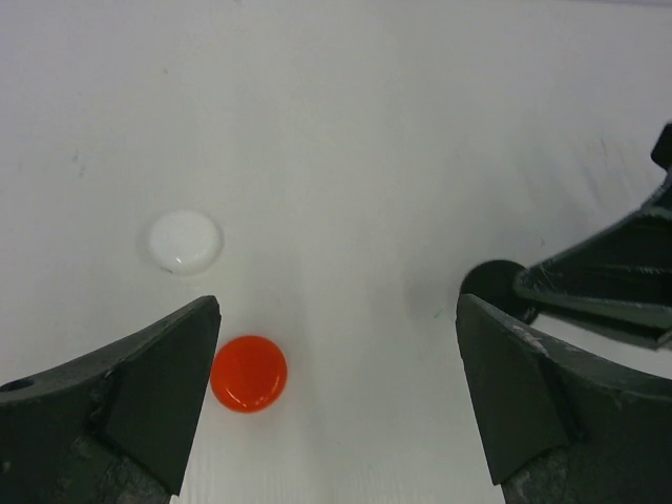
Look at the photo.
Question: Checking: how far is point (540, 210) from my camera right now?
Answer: ~37.7 cm

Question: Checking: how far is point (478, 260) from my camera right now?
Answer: ~34.4 cm

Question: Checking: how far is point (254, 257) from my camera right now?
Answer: ~31.0 cm

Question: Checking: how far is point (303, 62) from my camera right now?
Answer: ~39.9 cm

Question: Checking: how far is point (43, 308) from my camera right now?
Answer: ~27.0 cm

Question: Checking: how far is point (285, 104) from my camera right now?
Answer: ~37.4 cm

